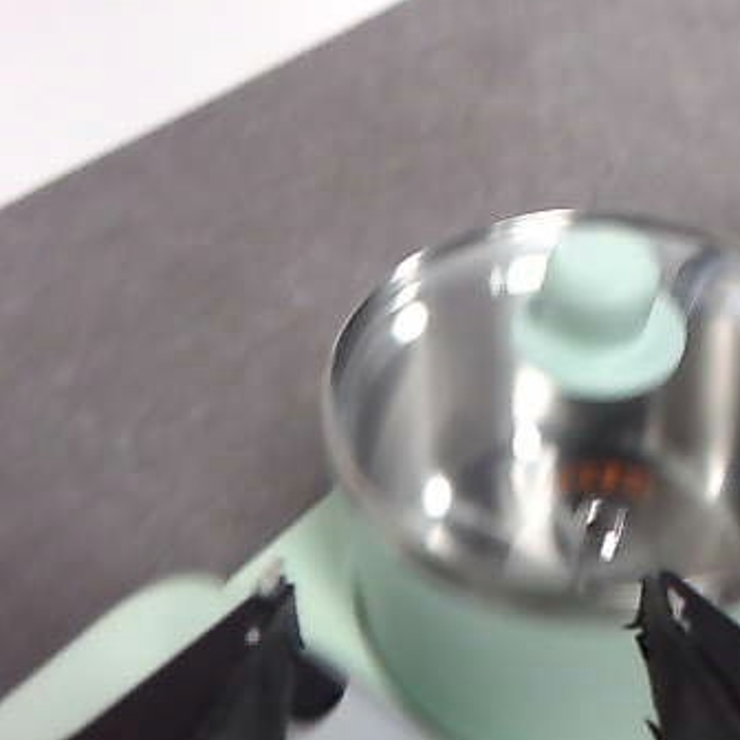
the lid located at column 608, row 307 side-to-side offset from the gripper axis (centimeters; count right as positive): +4
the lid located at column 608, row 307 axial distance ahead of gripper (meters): 0.14
